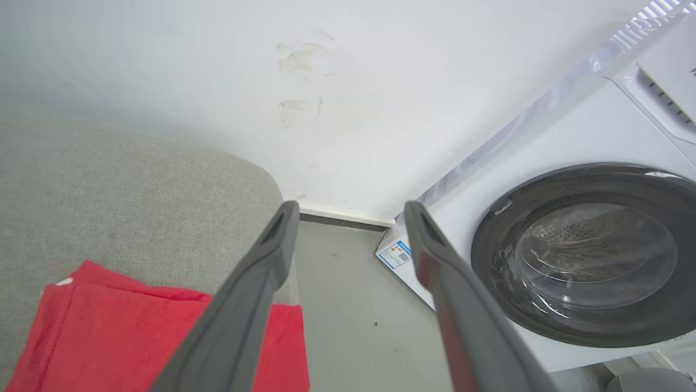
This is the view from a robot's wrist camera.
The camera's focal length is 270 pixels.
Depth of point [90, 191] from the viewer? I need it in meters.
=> 0.225 m
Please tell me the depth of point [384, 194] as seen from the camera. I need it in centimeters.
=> 78.5 cm
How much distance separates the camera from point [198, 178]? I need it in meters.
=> 0.299 m
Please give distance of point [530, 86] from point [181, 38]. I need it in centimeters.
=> 66.8 cm
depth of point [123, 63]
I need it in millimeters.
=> 398 mm
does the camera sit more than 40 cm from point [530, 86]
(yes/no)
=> yes
